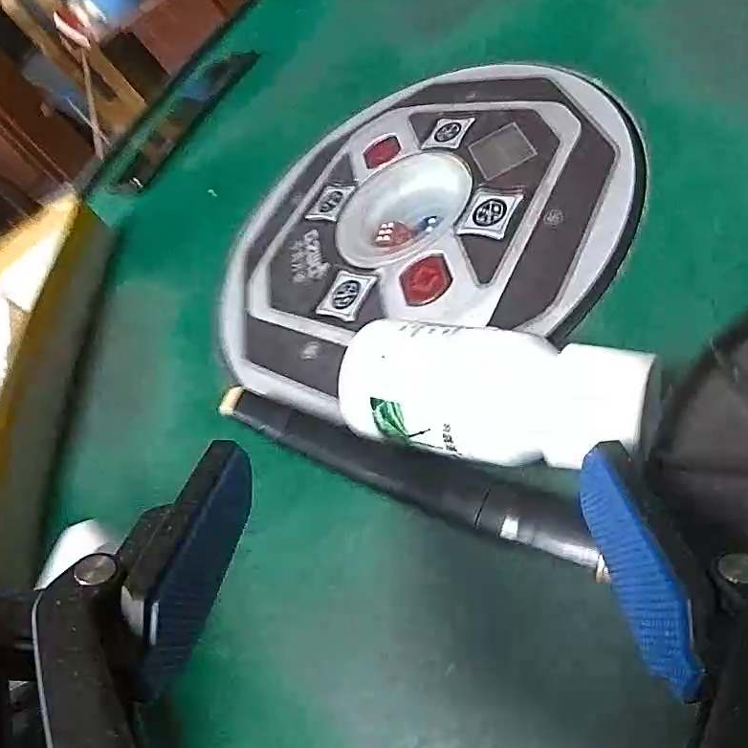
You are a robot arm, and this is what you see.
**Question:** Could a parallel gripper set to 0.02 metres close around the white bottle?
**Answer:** No

